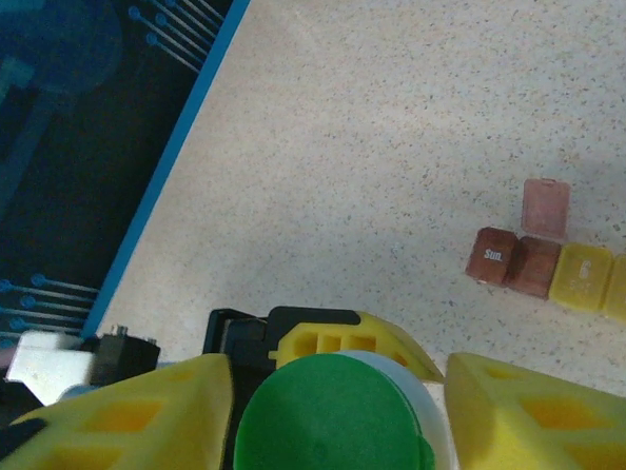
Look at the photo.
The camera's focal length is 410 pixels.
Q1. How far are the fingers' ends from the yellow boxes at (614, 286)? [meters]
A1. 0.223 m.

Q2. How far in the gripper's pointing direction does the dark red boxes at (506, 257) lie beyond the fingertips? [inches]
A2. 7.0 in.

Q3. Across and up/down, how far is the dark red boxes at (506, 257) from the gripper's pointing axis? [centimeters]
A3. 11.9 cm to the right, 7.7 cm down.

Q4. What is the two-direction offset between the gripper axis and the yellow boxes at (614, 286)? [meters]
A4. 0.165 m to the right, 0.069 m down.

